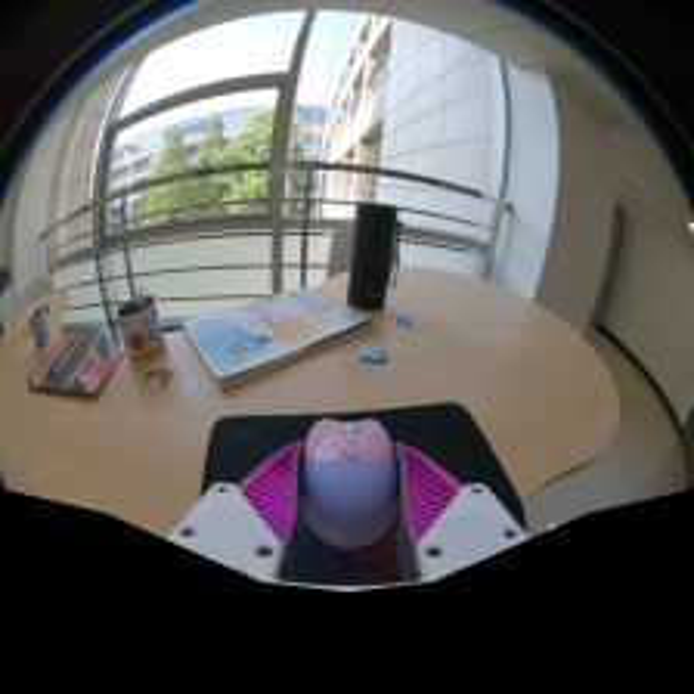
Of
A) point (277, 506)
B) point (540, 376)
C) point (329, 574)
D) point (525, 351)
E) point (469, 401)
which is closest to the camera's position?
point (277, 506)

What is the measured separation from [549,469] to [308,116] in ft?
6.42

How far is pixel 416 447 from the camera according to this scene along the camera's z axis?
10.35 inches

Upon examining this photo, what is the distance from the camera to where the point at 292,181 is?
4.476ft

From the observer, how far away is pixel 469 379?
0.37 meters

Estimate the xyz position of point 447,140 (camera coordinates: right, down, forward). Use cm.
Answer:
(104.9, -215.0, 206.5)

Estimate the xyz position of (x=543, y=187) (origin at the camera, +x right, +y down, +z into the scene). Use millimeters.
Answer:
(1244, -1006, 1122)

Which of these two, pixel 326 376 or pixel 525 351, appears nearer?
pixel 326 376

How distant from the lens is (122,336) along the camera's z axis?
0.982 ft

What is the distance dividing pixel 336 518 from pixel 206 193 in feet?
5.90

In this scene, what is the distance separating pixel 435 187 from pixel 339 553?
1.81 metres

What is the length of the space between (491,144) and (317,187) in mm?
1527

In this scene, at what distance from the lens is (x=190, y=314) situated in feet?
5.63

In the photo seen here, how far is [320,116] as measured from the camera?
1265 millimetres

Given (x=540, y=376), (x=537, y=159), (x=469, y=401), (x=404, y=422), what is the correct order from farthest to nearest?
(x=537, y=159) → (x=540, y=376) → (x=469, y=401) → (x=404, y=422)

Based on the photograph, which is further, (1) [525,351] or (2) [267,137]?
(2) [267,137]

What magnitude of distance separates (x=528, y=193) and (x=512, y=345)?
1.56 metres

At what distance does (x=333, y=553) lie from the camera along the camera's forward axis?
0.16m

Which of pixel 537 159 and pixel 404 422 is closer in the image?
pixel 404 422

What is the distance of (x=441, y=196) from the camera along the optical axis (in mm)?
1537

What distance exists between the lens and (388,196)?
149.5 cm

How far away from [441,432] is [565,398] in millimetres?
275

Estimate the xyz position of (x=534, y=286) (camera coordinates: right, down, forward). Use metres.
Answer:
(1.187, -0.378, 1.389)
